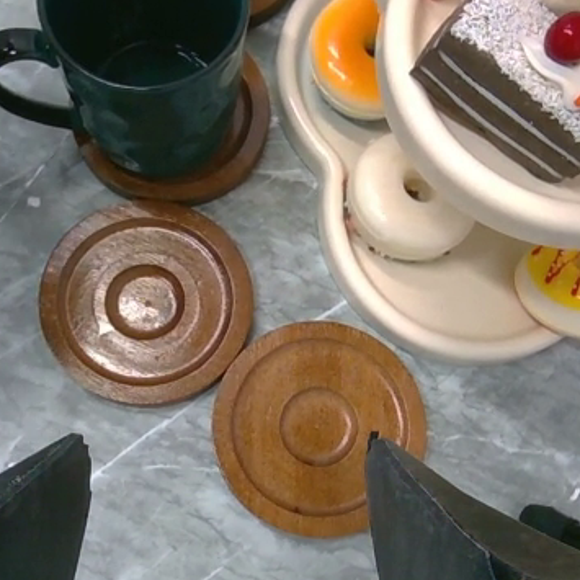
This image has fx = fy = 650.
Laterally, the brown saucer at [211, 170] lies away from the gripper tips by 17 millimeters left.
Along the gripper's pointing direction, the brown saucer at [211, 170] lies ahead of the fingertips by 222 millimeters.
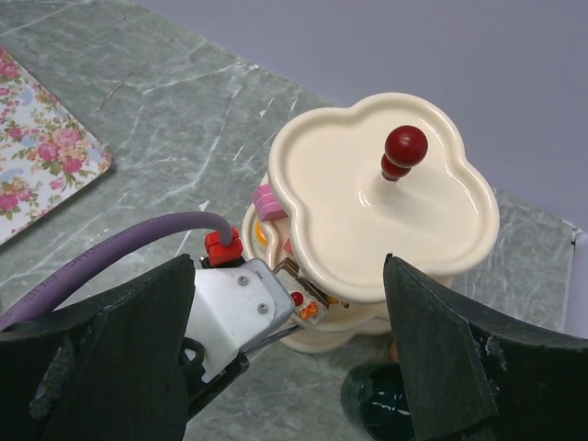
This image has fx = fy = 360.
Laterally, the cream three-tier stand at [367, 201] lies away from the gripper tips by 62 millimeters right.
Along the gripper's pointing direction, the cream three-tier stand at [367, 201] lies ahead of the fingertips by 131 millimeters.
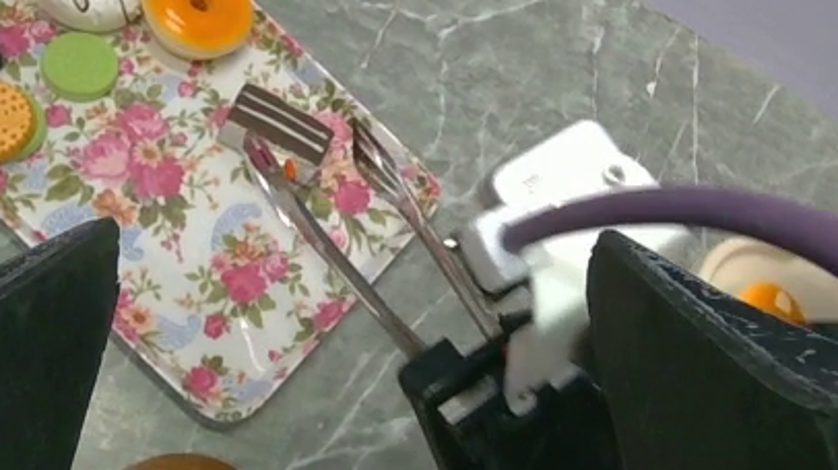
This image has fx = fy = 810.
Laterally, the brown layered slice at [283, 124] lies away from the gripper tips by 59 millimeters left.
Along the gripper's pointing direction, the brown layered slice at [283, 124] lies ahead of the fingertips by 249 millimeters.
